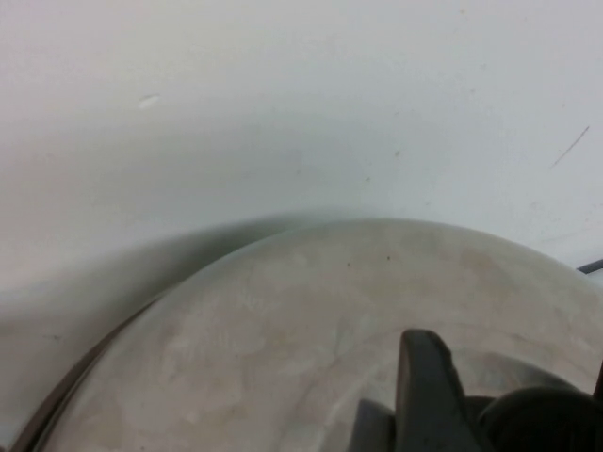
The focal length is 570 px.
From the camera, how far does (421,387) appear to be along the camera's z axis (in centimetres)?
8.9

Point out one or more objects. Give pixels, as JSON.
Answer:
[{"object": "knob", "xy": [551, 418]}]

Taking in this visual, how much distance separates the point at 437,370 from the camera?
94mm
